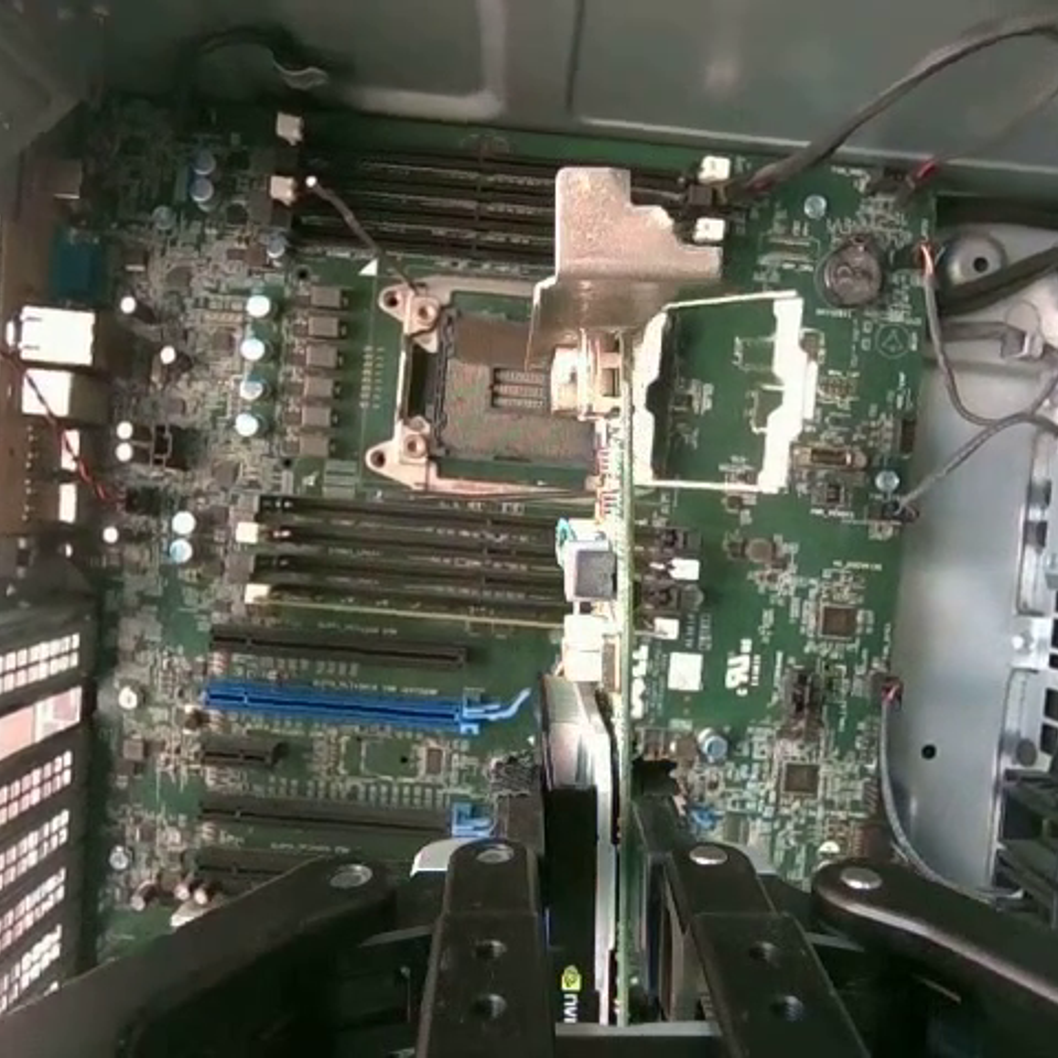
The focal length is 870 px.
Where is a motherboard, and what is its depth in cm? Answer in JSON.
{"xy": [402, 508], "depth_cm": 30.6}
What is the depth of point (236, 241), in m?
0.303
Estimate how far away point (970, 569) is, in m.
0.333
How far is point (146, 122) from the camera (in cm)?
30.1
